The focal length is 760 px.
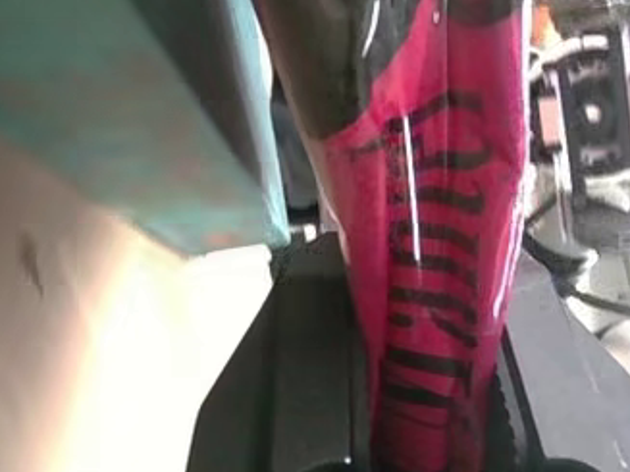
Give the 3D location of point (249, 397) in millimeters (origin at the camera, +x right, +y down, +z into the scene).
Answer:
(-6, 14, 67)

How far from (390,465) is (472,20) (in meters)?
0.039

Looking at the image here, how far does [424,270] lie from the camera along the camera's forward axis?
0.062m

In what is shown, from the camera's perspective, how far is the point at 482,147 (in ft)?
0.188

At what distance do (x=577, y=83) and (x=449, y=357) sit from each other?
0.799 ft

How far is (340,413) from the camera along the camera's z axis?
0.207ft

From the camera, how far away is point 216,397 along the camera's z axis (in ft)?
0.220

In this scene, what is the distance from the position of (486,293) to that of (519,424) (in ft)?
0.036

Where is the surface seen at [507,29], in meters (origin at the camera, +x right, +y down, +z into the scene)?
(0.014, -0.015, 0.055)

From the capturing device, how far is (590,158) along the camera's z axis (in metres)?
0.288

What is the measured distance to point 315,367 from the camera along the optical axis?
0.067 meters

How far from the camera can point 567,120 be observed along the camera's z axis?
11.21 inches

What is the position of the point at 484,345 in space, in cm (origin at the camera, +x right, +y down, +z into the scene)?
(1.4, 0.9, 6.4)

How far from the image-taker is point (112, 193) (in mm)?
148

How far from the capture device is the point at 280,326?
0.072 m
